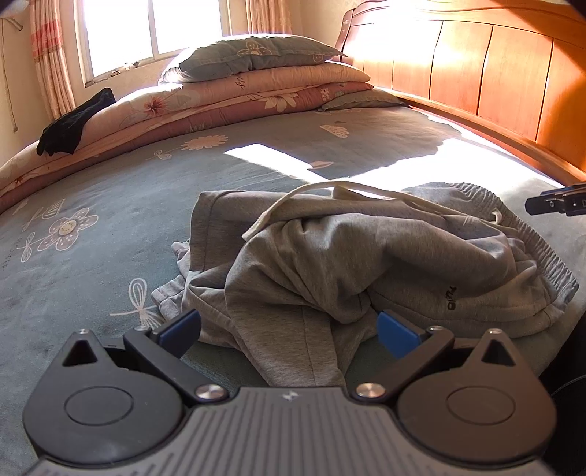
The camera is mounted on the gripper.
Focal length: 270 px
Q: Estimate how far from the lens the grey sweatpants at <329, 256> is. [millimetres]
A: 214 millimetres.
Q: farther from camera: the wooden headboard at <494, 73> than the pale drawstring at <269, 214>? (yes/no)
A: Yes.
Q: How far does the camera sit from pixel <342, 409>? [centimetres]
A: 5.4 centimetres.
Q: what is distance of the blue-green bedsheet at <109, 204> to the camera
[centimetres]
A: 51.3 centimetres.
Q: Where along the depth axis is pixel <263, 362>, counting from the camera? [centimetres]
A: 20.0 centimetres.
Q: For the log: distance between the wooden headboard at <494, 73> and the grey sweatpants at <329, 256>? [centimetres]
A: 97.1 centimetres.
